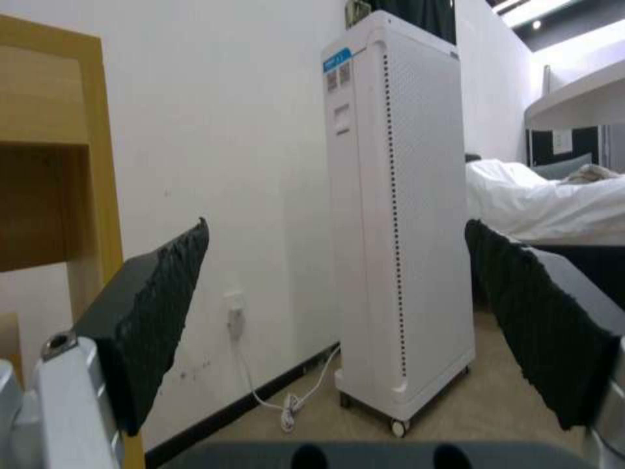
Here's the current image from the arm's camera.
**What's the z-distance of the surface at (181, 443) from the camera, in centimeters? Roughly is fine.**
I'd estimate 107 cm.

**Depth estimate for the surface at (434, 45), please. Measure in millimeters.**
Its depth is about 1069 mm.

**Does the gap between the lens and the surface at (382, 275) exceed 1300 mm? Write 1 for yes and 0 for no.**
0

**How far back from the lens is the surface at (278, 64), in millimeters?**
1344 mm, roughly.

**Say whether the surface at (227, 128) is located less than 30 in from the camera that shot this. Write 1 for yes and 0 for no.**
0

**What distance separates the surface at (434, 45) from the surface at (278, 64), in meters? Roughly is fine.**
approx 0.63 m

